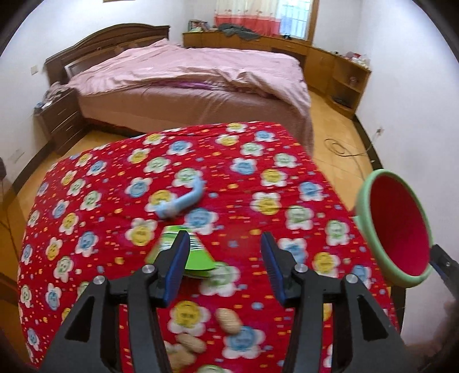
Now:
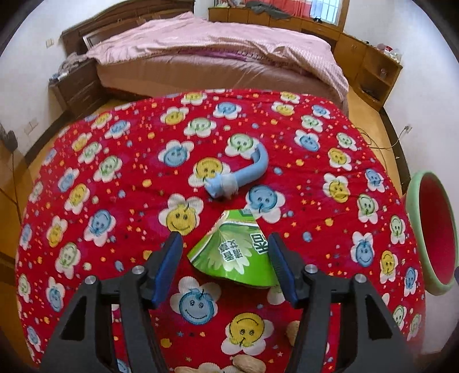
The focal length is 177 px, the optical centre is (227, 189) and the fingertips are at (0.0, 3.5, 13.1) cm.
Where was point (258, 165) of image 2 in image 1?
[194, 193]
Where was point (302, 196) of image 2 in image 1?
[232, 213]
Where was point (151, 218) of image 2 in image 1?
[121, 235]
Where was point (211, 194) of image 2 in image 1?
[159, 216]
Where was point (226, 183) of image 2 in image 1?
[169, 208]
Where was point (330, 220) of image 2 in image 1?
[256, 230]
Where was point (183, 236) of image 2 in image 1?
[142, 246]
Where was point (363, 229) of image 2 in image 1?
[293, 236]
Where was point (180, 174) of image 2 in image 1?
[141, 203]
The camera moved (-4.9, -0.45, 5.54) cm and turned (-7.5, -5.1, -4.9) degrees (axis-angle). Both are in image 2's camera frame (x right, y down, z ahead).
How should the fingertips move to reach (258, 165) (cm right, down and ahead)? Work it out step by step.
Match in image 1: (194, 193)
Lens distortion: small
With the camera's turn undone = (194, 193) rotated by (7.5, 5.1, 4.9) degrees = (211, 168)
Shift in x = 211 - 258 = -47 px
Pixels from centre = 211 - 227 = -16 px
Depth = (focal length × move right - pixels from centre × move ahead) / shift = (177 × (-4.9) - (-16) × 5.54) / (-47) = (-867.3 - (-88.64)) / (-47) = -778.66 / (-47) = 16.6 cm
Right of the camera = (x - centre x) × depth / focal length = (258 - 227) × 16.6 / 177 = 2.9 cm
Down from the camera = (y - centre y) × depth / focal length = (165 - 189) × 16.6 / 177 = -2.3 cm
Offset = (right, down, depth) - fingertips = (2.9, -2.3, 16.6) - (0.0, 3.5, 13.1) = (2.9, -5.8, 3.5) cm
Would closing now pinch that exact spot? no
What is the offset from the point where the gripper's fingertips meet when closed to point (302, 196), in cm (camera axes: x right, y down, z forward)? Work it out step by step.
Match in image 1: (232, 213)
Lens distortion: too large to triangulate
Estimated depth ≈ 16.0 cm
Right of the camera ≈ 7.2 cm
Down from the camera ≈ 0.7 cm
Offset = (right, down, depth) - fingertips = (7.2, 0.7, 16.0) - (0.0, 3.5, 13.1) = (7.2, -2.8, 2.9) cm
Would closing now pinch that exact spot? no
